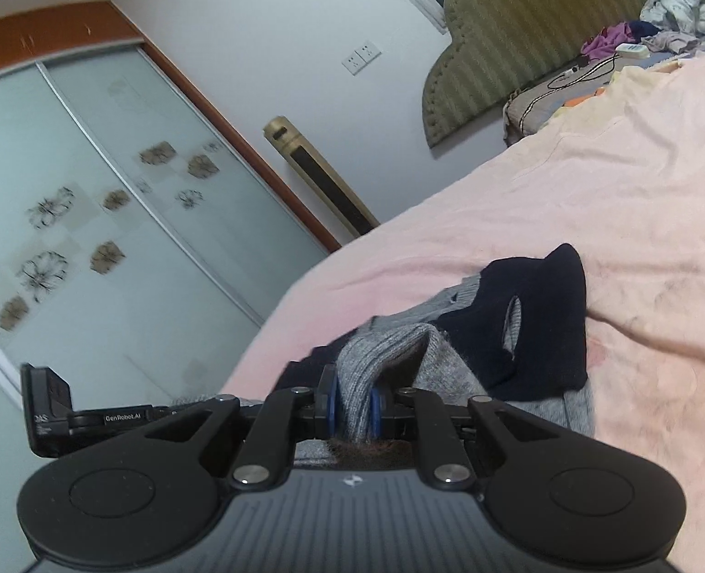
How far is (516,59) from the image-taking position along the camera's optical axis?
1057 millimetres

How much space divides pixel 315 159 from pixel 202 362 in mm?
936

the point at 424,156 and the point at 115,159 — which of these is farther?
the point at 424,156

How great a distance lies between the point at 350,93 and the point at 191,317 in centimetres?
116.1

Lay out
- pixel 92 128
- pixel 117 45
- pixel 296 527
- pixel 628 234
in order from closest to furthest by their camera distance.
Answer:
pixel 296 527, pixel 628 234, pixel 92 128, pixel 117 45

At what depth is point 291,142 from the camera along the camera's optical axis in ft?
4.497

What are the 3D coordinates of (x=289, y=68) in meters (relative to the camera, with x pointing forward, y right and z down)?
(1.372, -0.298, -1.037)

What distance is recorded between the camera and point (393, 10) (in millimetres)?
1119

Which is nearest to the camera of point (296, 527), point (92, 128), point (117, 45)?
point (296, 527)

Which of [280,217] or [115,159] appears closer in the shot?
[115,159]

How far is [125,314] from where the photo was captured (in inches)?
33.88

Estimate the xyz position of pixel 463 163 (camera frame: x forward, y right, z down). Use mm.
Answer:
(1427, 500, -559)

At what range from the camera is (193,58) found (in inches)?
55.38

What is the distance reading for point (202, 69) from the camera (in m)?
1.441

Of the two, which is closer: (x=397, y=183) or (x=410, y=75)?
(x=410, y=75)

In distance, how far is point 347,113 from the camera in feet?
4.725

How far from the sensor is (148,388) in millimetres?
816

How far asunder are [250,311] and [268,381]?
687 millimetres

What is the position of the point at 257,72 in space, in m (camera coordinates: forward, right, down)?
(1.407, -0.468, -1.061)

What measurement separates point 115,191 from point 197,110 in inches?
32.40

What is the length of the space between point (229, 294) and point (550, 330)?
1144mm

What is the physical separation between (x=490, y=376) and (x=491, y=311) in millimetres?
72

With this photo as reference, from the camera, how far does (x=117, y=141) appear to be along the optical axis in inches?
41.76
